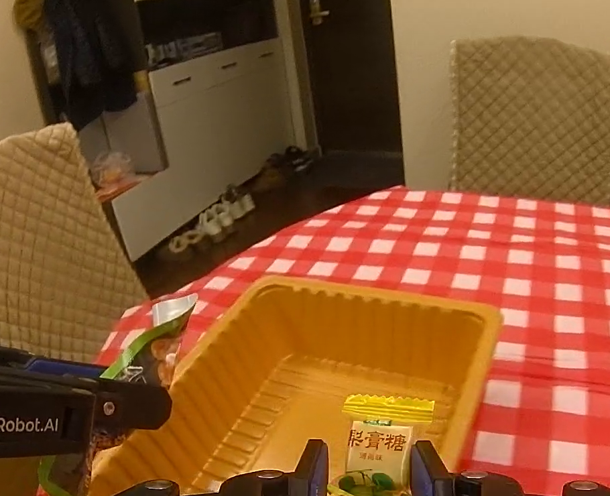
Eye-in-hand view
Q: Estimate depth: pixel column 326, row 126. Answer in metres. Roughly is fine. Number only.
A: 3.47
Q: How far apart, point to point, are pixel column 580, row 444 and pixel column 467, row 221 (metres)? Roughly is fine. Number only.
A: 0.38
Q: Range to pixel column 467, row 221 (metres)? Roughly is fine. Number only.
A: 0.64
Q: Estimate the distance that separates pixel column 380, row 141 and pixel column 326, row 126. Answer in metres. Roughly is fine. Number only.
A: 0.42
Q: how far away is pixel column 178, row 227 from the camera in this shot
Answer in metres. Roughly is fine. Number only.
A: 2.52
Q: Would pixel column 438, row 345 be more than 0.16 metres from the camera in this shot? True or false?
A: True.
